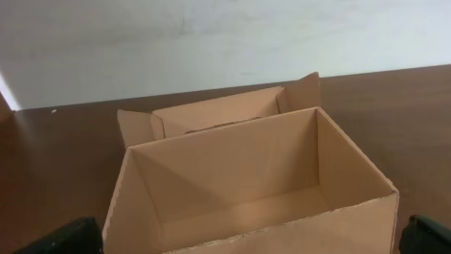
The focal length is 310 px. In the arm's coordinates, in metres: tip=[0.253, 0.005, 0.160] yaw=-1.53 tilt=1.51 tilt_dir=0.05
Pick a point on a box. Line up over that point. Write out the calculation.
Box: at (252, 210)
Going straight down, the gripper lands: below the image
Offset right in the image ~ -0.027 m
Offset up in the image ~ 0.180 m
Image right, in the arm's axes = (cos(yaw), sin(yaw)) = (cos(-1.53), sin(-1.53)) = (0.041, -0.999)
Image up, in the arm's axes = (-sin(yaw), cos(yaw)) = (0.999, 0.041)
Move = offset right * image right + offset up * image up = -0.027 * (0.041, -0.999) + 0.180 * (0.999, 0.041) = (0.179, 0.034) m
New position = tip + move = (0.253, 0.005) + (0.179, 0.034) = (0.432, 0.039) m
Length of the move = sqrt(0.179**2 + 0.034**2) = 0.182 m
Lined up before the move (within 0.02 m)? 0.182 >= 0.02, so no
